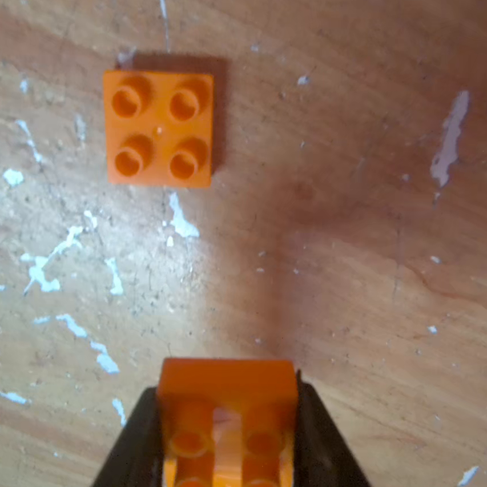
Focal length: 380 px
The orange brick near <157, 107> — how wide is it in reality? 1.2 in
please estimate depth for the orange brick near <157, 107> 4.4 in
